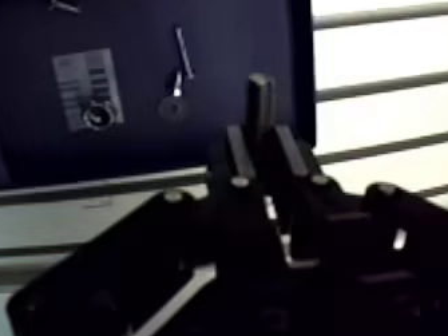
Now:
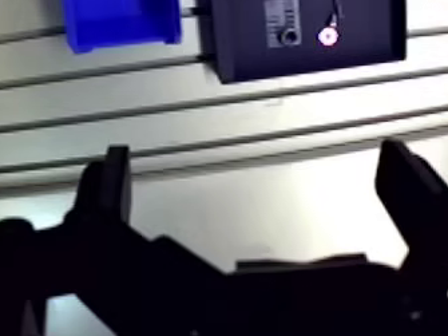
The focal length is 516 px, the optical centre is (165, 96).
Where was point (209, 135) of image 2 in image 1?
[12, 242]
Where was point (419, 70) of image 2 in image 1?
[351, 149]
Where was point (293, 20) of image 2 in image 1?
[106, 87]
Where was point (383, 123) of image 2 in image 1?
hidden
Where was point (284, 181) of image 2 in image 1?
hidden
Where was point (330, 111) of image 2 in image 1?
hidden
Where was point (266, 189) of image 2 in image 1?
hidden
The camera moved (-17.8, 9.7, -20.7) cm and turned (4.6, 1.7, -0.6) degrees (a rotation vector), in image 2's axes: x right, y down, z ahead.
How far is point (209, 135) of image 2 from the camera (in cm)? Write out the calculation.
Same point in image 1: (12, 242)
Lens distortion: too large to triangulate
Depth by eye: about 56.5 cm
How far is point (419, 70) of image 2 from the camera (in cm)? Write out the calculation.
Same point in image 1: (351, 149)
Lens distortion: too large to triangulate
Depth by eye: about 55.2 cm
